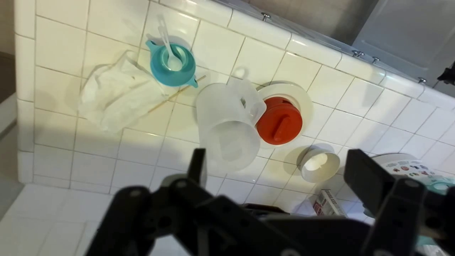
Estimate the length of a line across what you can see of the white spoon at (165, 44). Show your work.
Physical span ≈ 9.9 cm
Opposite edges: (158, 29), (177, 71)
Span in the image = √((177 - 158)² + (71 - 29)²) = 46 px
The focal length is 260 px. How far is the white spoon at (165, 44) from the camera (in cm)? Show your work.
Depth = focal length · physical span / span in the image = 260 · 9.9 / 46 = 56.0 cm
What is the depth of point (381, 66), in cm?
75.6
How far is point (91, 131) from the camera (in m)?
0.691
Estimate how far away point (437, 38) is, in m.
1.278
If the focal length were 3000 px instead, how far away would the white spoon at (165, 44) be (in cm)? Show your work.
Depth = focal length · physical span / span in the image = 3000 · 9.9 / 46 = 645.7 cm
